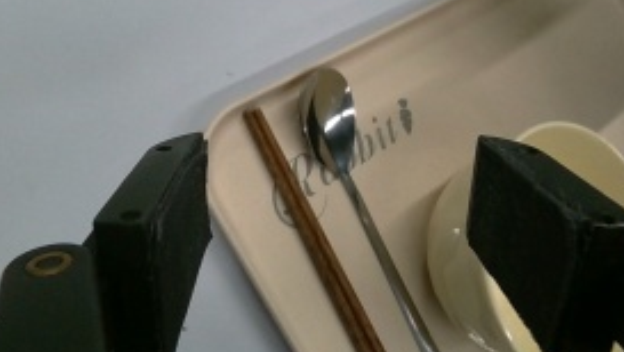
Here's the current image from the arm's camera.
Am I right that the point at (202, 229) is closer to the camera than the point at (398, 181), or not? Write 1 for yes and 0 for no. 1
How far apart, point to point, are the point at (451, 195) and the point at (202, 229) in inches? Just about 6.9 inches.
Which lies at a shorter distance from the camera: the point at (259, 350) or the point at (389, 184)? The point at (259, 350) is closest.
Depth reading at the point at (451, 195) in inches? The camera is 9.8 inches from the point at (451, 195).
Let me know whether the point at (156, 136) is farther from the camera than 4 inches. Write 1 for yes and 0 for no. 1
